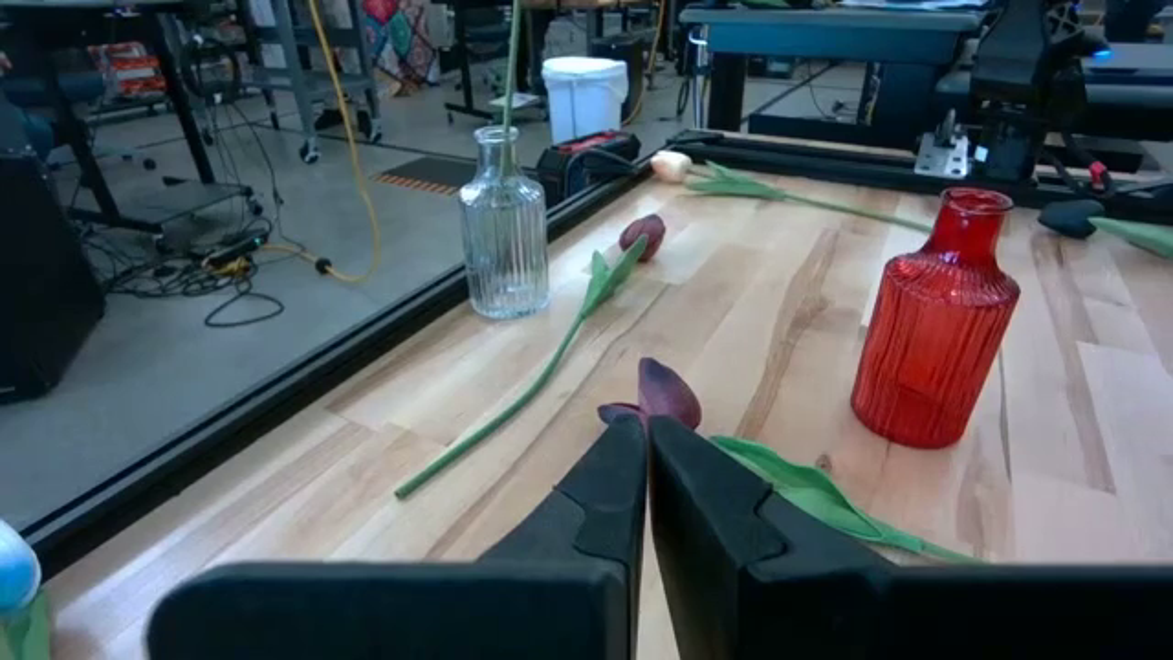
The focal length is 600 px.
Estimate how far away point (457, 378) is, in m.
0.371
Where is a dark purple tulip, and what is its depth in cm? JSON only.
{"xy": [669, 389], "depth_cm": 30.3}
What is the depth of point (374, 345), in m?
0.390
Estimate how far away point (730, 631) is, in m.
0.062
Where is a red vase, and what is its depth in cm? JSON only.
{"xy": [935, 319], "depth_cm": 28.1}
